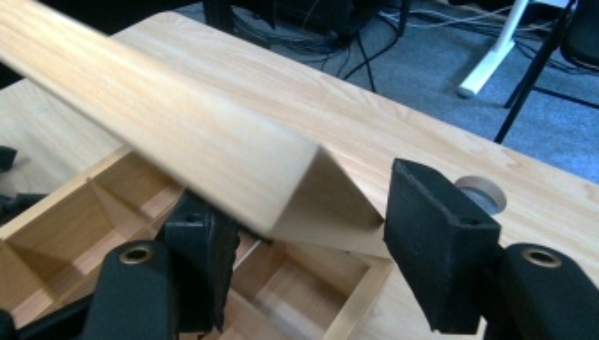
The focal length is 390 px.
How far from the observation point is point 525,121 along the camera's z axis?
1366mm

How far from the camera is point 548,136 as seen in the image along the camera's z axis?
4.333ft

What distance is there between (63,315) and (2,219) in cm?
29.7

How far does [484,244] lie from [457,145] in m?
0.393

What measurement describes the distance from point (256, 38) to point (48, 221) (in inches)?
56.96

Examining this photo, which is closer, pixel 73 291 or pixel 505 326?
pixel 505 326

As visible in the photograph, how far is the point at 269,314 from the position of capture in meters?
0.295

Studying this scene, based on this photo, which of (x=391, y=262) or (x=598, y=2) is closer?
(x=391, y=262)

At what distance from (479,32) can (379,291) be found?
182.8cm

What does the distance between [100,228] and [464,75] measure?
1535 mm

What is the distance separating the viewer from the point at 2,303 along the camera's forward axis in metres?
0.270

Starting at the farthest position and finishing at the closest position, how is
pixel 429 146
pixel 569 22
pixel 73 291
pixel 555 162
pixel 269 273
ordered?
pixel 555 162, pixel 569 22, pixel 429 146, pixel 269 273, pixel 73 291

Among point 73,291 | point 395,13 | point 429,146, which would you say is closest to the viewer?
point 73,291

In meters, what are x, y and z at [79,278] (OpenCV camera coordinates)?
(-0.178, 0.087, 0.299)

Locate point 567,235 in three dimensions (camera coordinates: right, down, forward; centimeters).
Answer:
(24.1, 5.9, 36.1)

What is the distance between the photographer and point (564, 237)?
0.360 m

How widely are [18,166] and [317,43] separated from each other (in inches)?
55.59

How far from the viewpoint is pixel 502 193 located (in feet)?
1.295

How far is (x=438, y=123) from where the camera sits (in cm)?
46.0

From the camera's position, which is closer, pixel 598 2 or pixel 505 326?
pixel 505 326

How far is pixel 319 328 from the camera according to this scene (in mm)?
290

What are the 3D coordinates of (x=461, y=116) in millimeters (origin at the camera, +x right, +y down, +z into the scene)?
(563, -187, 1388)

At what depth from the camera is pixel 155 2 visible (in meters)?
1.277
